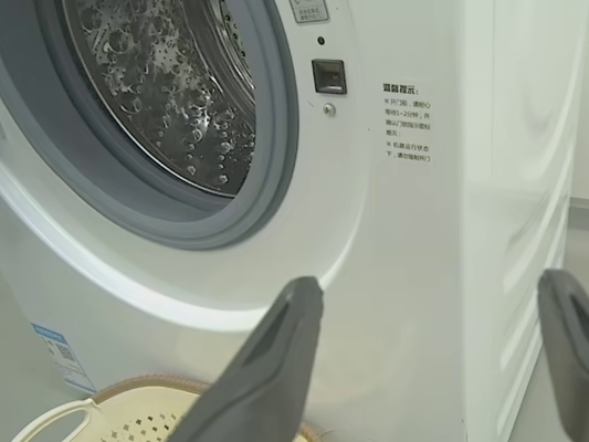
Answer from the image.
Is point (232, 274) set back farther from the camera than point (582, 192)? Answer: no
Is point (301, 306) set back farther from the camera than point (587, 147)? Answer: no
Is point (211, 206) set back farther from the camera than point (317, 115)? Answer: yes
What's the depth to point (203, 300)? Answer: Point (203, 300) lies at roughly 22.4 in from the camera.
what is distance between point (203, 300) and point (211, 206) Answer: The real-world distance between point (203, 300) and point (211, 206) is approximately 3.6 in.
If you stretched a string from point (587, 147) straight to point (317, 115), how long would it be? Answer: Between point (587, 147) and point (317, 115), the distance is 26.5 in.
